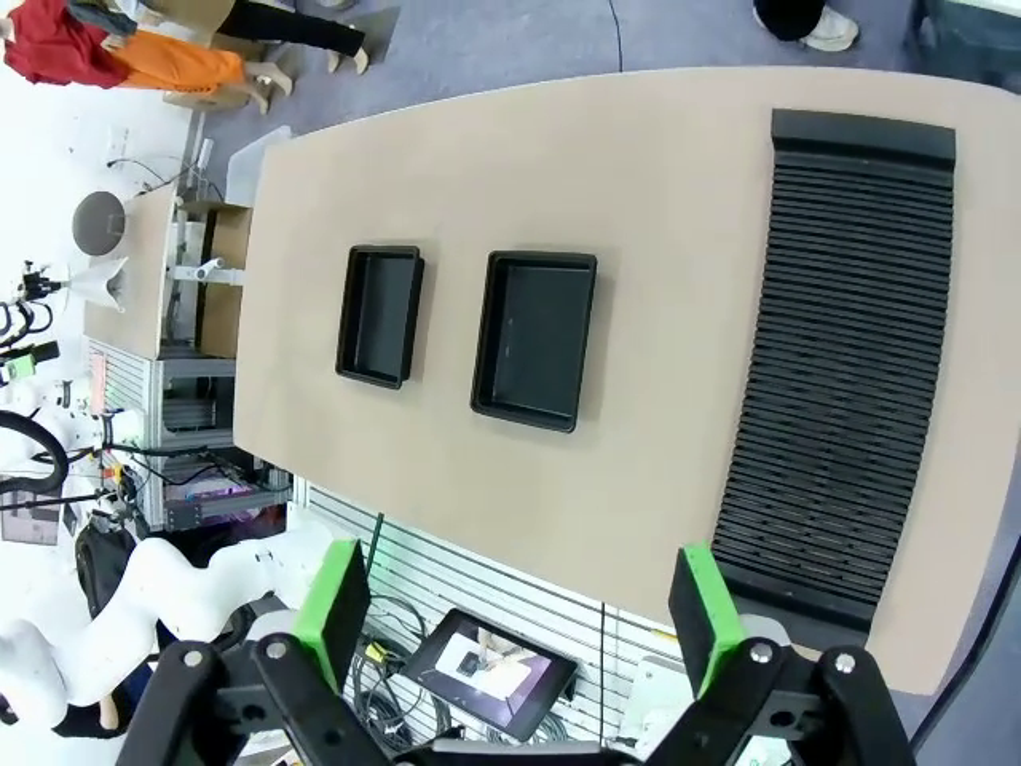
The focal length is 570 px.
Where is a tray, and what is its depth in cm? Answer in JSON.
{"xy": [536, 304], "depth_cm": 65.0}
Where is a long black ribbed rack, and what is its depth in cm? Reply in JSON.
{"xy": [855, 278], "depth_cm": 43.6}
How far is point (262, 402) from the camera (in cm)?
99.2
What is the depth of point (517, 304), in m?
0.665
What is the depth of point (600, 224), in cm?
60.1
